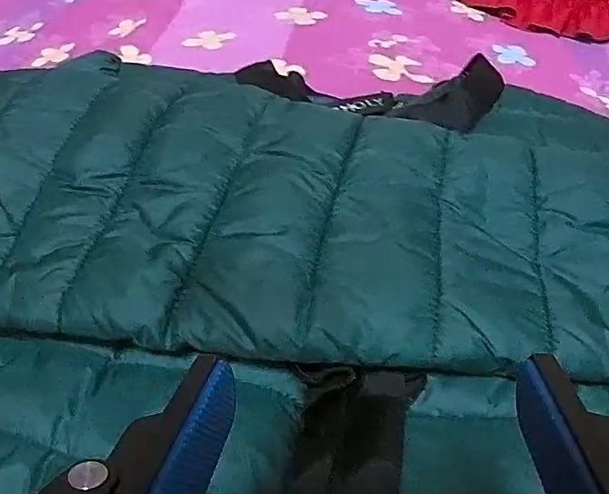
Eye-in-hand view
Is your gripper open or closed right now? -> It is open.
Relative to the camera, is the spot at pixel 380,83 farther off than the dark green quilted puffer jacket located at 342,229? -> yes
What's the range from the camera to the spot at pixel 586,343? Report lengths in millimeters. -> Roughly 202 millimetres.
I want to know how far the dark green quilted puffer jacket located at 342,229 is from the spot at pixel 567,325. Report lengths in millimeters. -> The distance is about 102 millimetres.
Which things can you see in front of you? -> I can see a dark green quilted item with black trim, a pink flowered cloth under it, a bit of red fabric, and my two gripper fingers.
Depth-wise, which is further back, the spot at pixel 90,383 or the spot at pixel 223,60? -> Looks like the spot at pixel 223,60.
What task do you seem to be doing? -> I seem to be folding or laying out a dark green quilted jacket.
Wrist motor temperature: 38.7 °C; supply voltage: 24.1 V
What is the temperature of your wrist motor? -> 38.7 °C
